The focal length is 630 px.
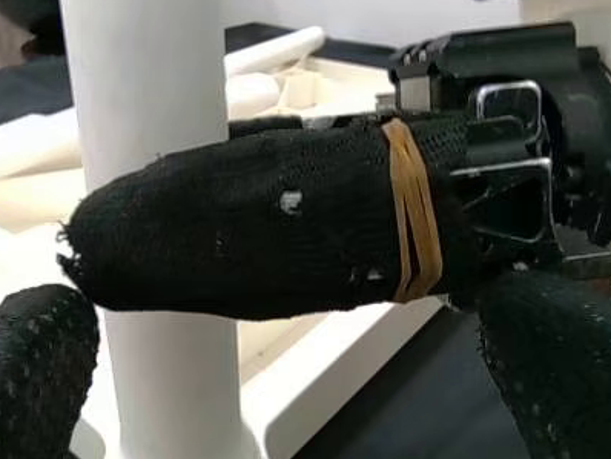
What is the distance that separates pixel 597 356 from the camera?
76 millimetres

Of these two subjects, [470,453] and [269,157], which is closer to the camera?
[269,157]

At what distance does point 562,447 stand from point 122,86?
10.0 cm

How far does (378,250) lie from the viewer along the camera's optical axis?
0.10 m

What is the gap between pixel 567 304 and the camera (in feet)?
0.28

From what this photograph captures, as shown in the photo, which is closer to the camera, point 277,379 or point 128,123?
point 128,123

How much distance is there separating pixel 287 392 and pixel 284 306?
131mm

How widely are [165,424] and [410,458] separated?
4.49 inches

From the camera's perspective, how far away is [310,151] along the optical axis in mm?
100

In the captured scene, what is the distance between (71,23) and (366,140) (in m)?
0.07

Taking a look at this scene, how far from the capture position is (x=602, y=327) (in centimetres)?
7.9

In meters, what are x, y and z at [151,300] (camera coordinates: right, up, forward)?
(-0.025, -0.012, 0.100)

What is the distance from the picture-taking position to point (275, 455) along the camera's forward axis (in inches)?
8.79

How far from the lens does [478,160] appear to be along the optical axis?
0.11m

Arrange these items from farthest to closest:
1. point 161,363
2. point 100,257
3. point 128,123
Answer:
point 161,363 > point 128,123 > point 100,257

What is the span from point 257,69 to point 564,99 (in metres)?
0.50

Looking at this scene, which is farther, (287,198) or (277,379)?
(277,379)

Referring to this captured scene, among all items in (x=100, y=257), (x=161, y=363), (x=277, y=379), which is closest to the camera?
(x=100, y=257)

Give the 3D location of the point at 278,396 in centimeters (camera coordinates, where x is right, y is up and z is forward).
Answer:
(-1.0, -6.0, 22.2)

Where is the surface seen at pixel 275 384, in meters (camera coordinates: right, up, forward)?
(-0.011, -0.057, 0.228)

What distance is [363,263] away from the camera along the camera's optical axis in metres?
0.10

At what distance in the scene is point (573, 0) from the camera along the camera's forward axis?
0.489ft
